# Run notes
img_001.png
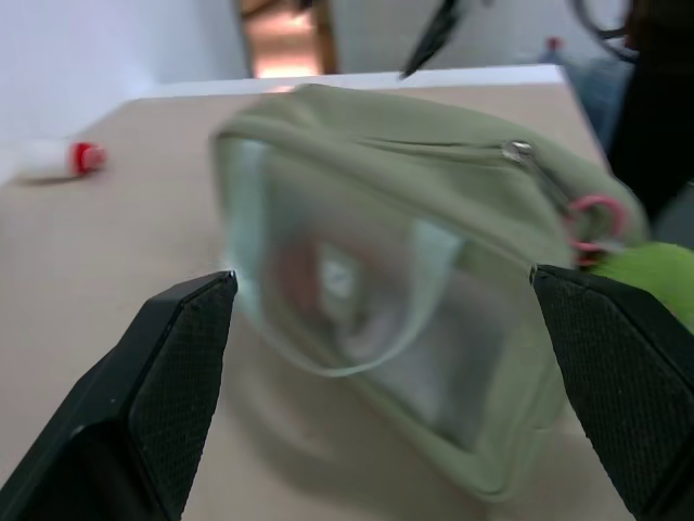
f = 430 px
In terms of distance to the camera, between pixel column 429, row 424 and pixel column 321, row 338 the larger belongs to pixel column 321, row 338.
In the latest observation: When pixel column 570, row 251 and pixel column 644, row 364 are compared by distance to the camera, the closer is pixel column 644, row 364.
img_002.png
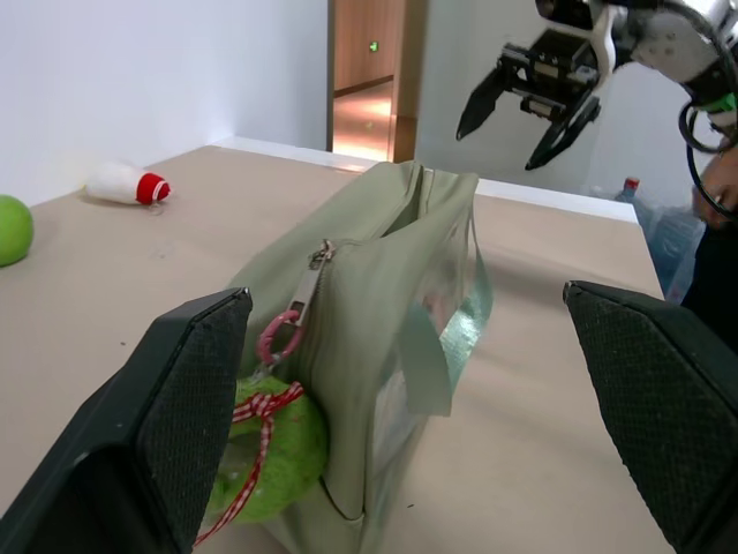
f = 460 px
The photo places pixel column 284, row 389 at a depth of 6.2 in.
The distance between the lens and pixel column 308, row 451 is 6.3 in.
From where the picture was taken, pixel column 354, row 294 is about 6.7 in away.
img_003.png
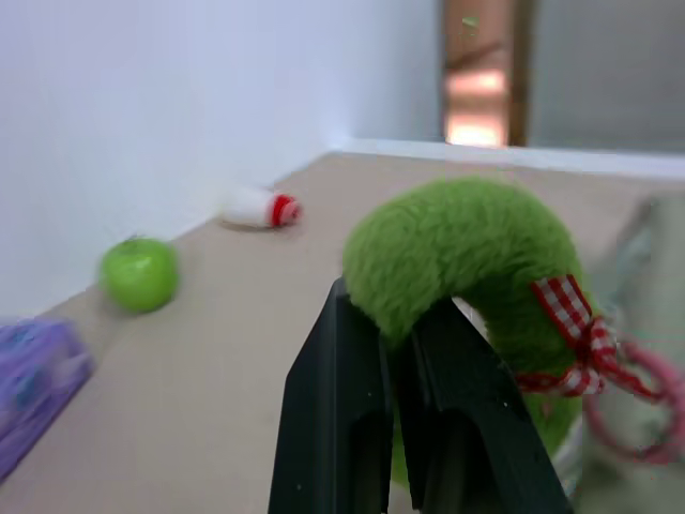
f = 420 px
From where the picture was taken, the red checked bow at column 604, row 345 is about 3.0 in away.
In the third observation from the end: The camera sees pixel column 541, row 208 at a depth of 6.2 in.
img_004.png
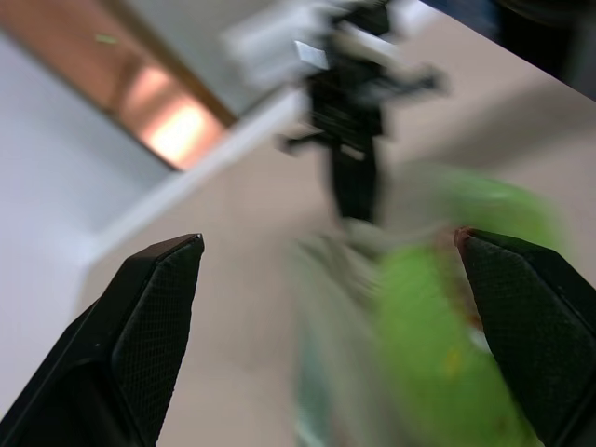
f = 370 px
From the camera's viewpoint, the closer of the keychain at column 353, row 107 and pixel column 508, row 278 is pixel column 508, row 278.
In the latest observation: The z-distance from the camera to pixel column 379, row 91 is 7.7 in.
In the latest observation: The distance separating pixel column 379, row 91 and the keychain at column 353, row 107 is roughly 0.6 in.
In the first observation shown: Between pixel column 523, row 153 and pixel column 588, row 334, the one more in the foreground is pixel column 588, row 334.
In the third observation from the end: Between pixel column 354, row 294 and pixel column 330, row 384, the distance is 1.3 in.
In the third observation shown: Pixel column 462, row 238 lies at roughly 2.8 in from the camera.
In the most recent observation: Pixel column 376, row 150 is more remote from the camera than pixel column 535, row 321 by 6.0 in.
